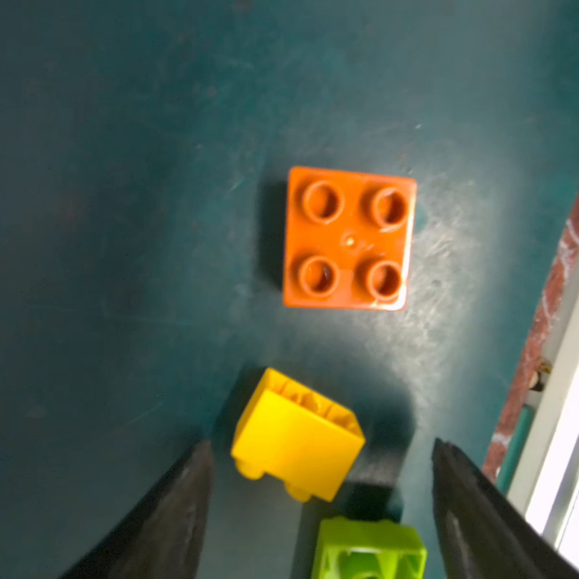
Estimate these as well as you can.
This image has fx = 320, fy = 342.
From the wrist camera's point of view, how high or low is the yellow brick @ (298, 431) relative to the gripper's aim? 15 mm up
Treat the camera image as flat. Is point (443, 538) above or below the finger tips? Below
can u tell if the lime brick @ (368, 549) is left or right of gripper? Right
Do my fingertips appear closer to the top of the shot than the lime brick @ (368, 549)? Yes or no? Yes
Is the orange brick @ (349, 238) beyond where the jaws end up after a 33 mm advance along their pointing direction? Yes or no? No
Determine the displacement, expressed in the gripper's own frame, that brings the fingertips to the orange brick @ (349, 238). 6 mm right, 61 mm up, 13 mm forward
